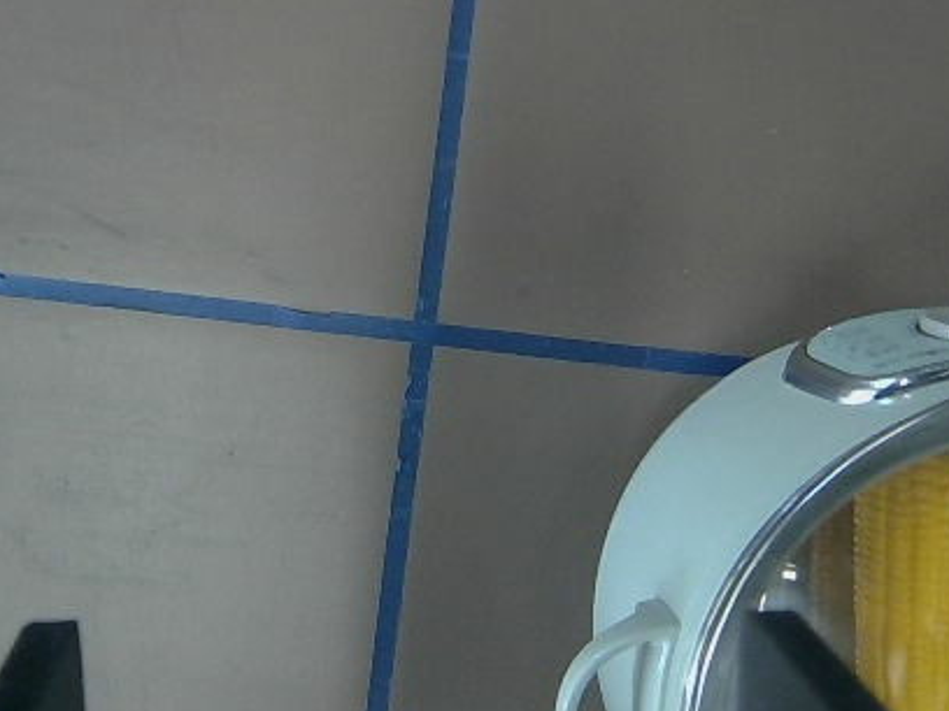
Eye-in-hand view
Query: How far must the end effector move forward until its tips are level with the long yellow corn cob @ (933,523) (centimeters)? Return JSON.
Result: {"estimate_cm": 21.5}
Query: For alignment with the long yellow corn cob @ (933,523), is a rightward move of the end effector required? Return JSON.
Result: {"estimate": true}
